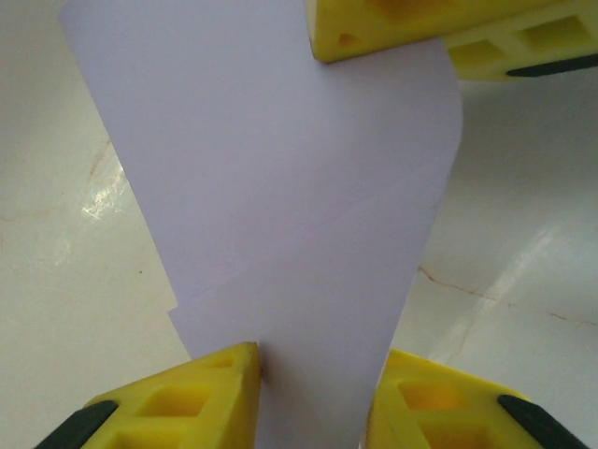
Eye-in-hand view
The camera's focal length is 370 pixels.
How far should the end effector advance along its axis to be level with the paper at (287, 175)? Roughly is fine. 2 cm
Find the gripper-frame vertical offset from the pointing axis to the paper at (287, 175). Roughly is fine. 4 cm up
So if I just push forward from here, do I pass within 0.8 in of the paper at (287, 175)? no
